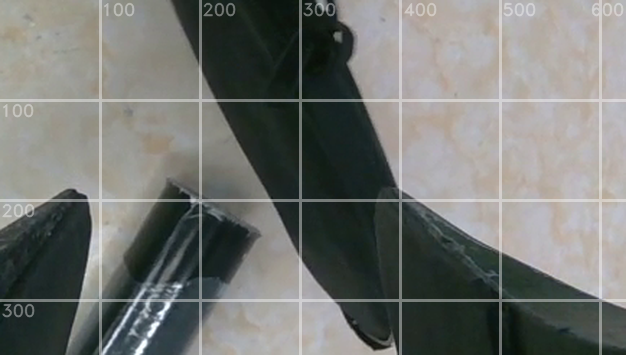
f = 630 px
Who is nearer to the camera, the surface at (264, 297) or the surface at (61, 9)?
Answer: surface at (61, 9)
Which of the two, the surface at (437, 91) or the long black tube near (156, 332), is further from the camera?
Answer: surface at (437, 91)
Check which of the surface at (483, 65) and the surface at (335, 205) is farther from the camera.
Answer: surface at (483, 65)
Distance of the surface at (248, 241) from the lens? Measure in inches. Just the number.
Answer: 15.0
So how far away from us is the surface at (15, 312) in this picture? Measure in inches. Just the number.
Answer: 3.9
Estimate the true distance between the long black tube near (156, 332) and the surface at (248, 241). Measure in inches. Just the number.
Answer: 2.9
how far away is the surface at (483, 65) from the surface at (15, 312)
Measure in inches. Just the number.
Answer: 17.4
